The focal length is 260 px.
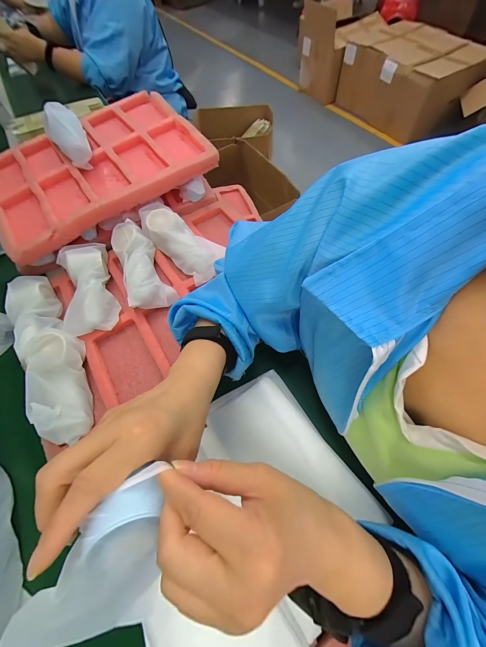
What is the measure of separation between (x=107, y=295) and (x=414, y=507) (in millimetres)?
496

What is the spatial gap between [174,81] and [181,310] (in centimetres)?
124.4

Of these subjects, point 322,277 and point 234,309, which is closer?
point 322,277

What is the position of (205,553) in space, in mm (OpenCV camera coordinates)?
(-20, 122, 140)

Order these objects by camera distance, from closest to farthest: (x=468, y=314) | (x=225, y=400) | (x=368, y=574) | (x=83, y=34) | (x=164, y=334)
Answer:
(x=468, y=314), (x=368, y=574), (x=225, y=400), (x=164, y=334), (x=83, y=34)

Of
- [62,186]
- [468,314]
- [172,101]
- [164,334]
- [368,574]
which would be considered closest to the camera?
[468,314]

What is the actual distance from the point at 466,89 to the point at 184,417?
262.3cm

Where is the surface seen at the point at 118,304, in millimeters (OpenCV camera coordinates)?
(-223, -34, 469)

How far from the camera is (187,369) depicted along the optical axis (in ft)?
0.834

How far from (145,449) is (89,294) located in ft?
1.118

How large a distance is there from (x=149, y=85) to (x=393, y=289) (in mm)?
1327

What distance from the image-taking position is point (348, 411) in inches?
10.53

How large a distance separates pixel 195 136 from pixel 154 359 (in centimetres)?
46.6

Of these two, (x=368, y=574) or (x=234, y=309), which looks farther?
(x=234, y=309)

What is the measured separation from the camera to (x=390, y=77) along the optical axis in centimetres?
169.3

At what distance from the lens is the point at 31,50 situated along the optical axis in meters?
0.808

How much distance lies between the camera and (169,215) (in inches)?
19.67

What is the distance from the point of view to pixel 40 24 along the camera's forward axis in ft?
3.753

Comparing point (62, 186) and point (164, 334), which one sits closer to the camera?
point (164, 334)

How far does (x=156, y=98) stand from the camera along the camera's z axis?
610 mm

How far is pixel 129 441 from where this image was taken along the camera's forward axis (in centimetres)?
17.7

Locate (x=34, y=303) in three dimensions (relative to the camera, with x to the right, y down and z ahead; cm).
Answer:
(-34.1, -3.3, 43.1)

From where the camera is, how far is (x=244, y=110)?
126.0 centimetres
